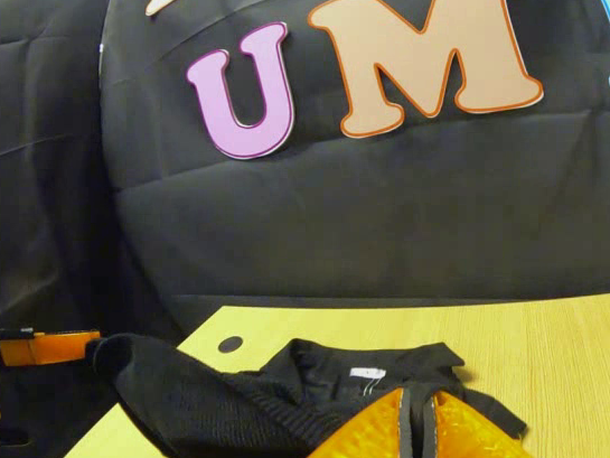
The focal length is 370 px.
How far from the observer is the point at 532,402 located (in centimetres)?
29.3

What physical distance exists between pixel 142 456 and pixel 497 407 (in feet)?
1.579

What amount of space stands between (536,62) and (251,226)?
65.7 cm

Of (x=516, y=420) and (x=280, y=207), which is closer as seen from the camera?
(x=516, y=420)

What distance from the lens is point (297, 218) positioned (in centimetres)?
74.2

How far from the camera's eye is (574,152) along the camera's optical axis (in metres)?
0.448

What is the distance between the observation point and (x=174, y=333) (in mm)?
1152

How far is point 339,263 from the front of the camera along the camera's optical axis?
2.391ft

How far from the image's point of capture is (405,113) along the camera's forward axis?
22.39 inches

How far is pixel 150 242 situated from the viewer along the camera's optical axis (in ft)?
3.386

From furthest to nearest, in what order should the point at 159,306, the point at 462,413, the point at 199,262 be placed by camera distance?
the point at 159,306
the point at 199,262
the point at 462,413

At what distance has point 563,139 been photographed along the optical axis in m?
0.452

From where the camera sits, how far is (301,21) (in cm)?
60.4

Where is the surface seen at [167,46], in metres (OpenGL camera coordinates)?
(-0.387, 0.524, -0.790)

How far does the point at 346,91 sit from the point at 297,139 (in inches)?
5.49

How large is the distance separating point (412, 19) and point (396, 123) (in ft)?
0.698

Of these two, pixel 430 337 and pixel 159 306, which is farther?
pixel 159 306

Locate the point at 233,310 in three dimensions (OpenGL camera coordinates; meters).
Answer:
(-0.167, -0.199, -0.802)

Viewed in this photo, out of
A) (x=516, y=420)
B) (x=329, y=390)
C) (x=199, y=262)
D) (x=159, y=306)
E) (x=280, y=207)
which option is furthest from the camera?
(x=159, y=306)

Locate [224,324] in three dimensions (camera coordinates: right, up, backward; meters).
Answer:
(-0.177, -0.217, -0.742)

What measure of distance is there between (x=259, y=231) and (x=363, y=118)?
35.2cm

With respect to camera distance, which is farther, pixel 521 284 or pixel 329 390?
pixel 521 284

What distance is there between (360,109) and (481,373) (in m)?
0.505
